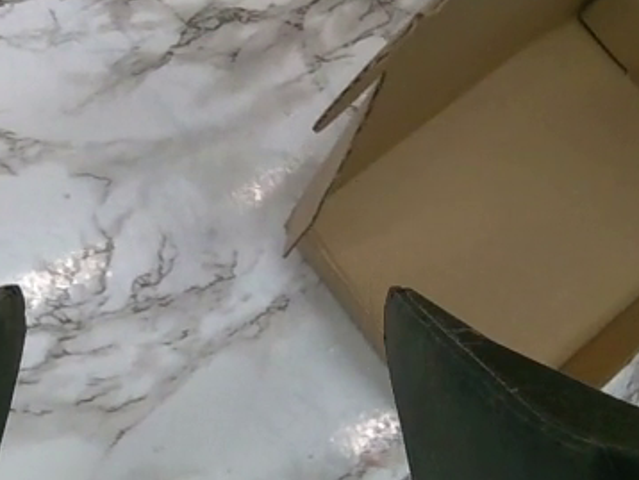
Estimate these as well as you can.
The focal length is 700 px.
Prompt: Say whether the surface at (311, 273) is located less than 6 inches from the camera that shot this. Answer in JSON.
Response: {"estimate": false}

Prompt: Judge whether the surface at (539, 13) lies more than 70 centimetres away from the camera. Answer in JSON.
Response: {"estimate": false}

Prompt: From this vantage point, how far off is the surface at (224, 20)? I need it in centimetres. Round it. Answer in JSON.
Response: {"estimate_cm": 32}

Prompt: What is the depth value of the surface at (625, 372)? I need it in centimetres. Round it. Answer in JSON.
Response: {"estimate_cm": 35}

